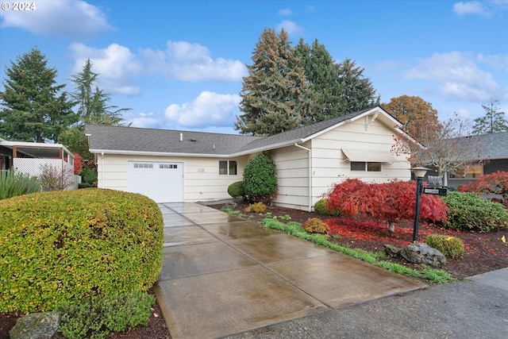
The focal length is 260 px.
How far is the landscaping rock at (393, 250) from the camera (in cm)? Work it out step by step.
Edges: (383, 248), (400, 254)
Actual span ≈ 32.1 cm
Span in pixels = √((400 − 383)² + (254 − 248)²) = 18 px
Distance from the camera = focal length × actual span ÷ span in pixels = 260 × 32.1 ÷ 18 = 463.7 cm
